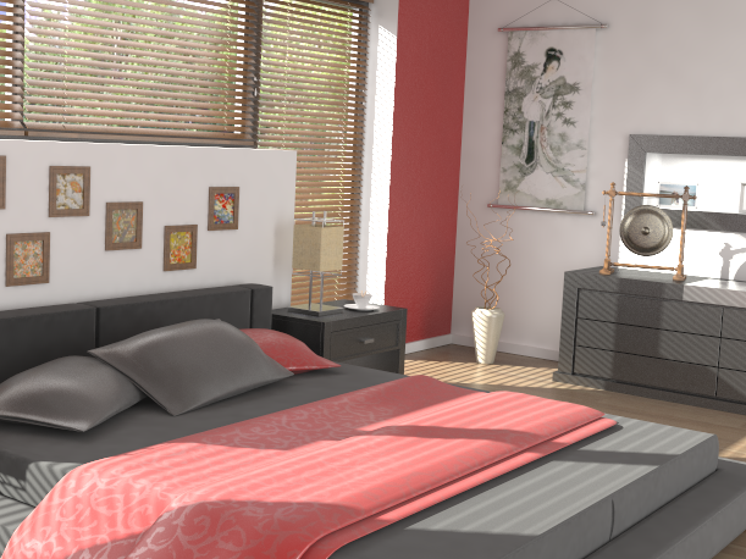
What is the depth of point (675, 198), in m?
6.131
